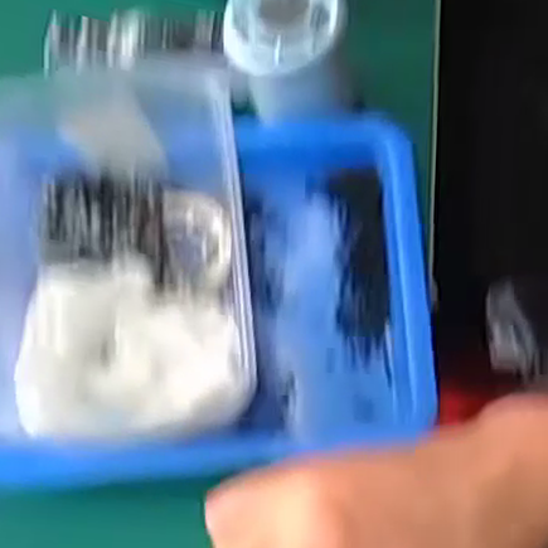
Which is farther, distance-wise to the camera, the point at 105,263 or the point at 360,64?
the point at 360,64

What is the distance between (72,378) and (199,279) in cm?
7.8

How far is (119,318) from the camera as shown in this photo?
43.8 cm

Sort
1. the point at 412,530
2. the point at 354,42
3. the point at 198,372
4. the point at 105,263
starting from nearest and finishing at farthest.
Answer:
the point at 412,530
the point at 198,372
the point at 105,263
the point at 354,42

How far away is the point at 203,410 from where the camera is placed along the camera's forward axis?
0.38 m

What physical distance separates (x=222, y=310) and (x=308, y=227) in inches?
2.95

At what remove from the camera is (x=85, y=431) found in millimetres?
403

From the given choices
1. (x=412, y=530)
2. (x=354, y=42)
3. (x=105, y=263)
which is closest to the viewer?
(x=412, y=530)

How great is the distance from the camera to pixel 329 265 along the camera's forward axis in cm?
46.6

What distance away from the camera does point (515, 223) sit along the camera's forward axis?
76.8 centimetres

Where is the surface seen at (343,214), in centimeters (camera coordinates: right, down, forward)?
(3.5, -2.9, 47.8)

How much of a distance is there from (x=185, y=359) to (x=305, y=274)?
0.08 metres

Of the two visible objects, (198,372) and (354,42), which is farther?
(354,42)

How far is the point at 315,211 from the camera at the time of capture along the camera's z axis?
0.48 metres

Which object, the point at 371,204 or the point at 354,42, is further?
the point at 354,42

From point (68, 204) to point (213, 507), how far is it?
18.8 cm

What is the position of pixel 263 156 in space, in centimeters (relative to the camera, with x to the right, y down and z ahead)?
(-0.4, -5.6, 48.5)

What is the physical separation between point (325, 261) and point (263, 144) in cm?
6.7

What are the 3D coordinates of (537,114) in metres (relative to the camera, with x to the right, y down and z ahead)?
(0.192, -0.116, 0.694)

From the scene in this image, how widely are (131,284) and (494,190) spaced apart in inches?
15.30

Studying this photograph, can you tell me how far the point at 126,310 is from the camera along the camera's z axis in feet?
1.44

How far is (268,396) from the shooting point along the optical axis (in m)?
0.44

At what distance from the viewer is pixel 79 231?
1.567 ft
